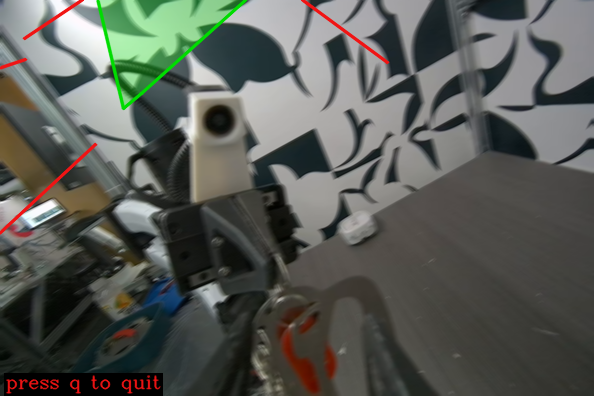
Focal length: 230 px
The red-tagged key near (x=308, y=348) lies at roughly 4 in from the camera.
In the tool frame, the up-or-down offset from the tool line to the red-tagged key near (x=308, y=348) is 1 in down.
